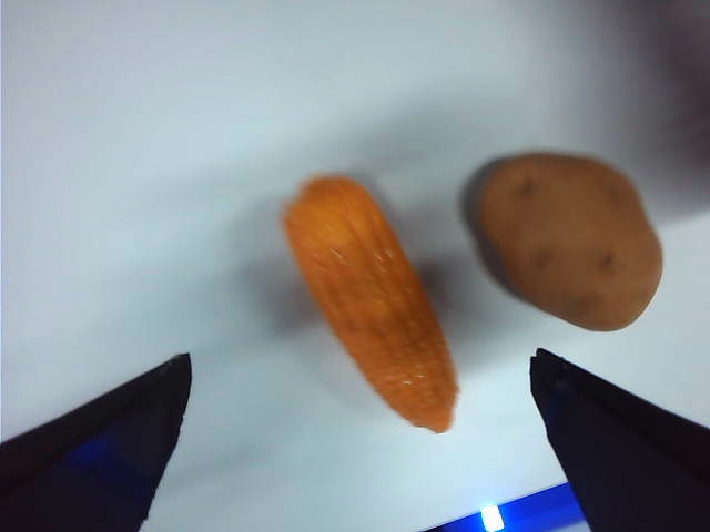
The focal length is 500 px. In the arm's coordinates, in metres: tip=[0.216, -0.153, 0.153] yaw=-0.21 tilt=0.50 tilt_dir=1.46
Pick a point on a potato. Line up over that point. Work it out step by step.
Potato: pixel (568, 238)
Where the gripper would land: (374, 356)
Gap right in the picture ≈ 0.080 m
Gap up in the picture ≈ 0.048 m
Picture right, in the arm's axes = (cos(yaw), sin(yaw)) = (cos(-0.21), sin(-0.21)) = (0.978, -0.208)
Picture up, in the arm's axes = (-sin(yaw), cos(yaw)) = (0.208, 0.978)
Move = gap right × picture right + gap up × picture up = 0.080 × (0.978, -0.208) + 0.048 × (0.208, 0.978) = (0.088, 0.030) m
New position = tip + move = (0.216, -0.153) + (0.088, 0.030) = (0.304, -0.123) m
Distance to move = √(0.088² + 0.030²) = 0.093 m
Lined up already (within 0.02 m)? 0.093 ≥ 0.02, so no
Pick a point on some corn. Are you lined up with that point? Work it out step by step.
Corn: pixel (372, 303)
Where the gripper would land: (374, 356)
Gap right in the picture ≈ -0.001 m
Gap up in the picture ≈ 0.023 m
Picture right, in the arm's axes = (cos(yaw), sin(yaw)) = (cos(-0.21), sin(-0.21)) = (0.978, -0.208)
Picture up, in the arm's axes = (-sin(yaw), cos(yaw)) = (0.208, 0.978)
Move = gap right × picture right + gap up × picture up = -0.001 × (0.978, -0.208) + 0.023 × (0.208, 0.978) = (0.004, 0.023) m
New position = tip + move = (0.216, -0.153) + (0.004, 0.023) = (0.220, -0.130) m
Distance to move = √(0.004² + 0.023²) = 0.023 m
Lined up (within 0.02 m)? 0.023 ≥ 0.02, so no
